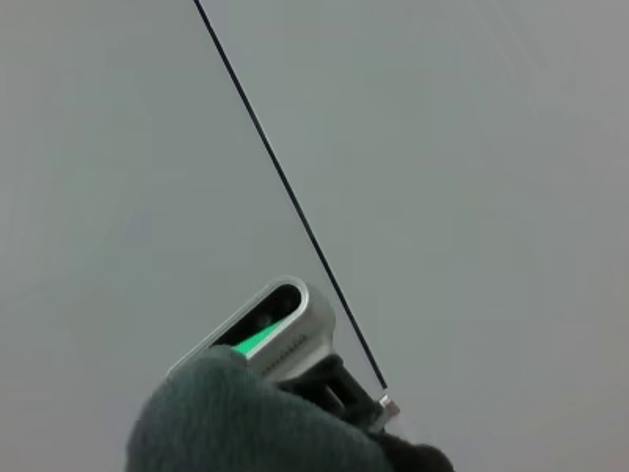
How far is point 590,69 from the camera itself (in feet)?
2.73

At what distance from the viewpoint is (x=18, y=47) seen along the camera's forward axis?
883mm

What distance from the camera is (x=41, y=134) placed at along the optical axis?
2.812ft

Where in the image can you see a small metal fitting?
[275, 323]

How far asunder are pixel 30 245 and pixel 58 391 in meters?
0.13

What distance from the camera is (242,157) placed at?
2.761ft

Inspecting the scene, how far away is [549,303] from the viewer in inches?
30.81

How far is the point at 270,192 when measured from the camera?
2.726 feet

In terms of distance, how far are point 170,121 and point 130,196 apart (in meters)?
0.08

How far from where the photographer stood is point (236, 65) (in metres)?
0.87

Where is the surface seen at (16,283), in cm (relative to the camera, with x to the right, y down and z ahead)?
(-26.0, 4.1, 81.8)

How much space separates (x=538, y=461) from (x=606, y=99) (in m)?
0.31

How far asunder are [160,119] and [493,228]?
1.014 feet

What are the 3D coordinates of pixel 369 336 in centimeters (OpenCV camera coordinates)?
(4.5, 8.3, 78.7)

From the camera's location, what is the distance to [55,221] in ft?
2.73
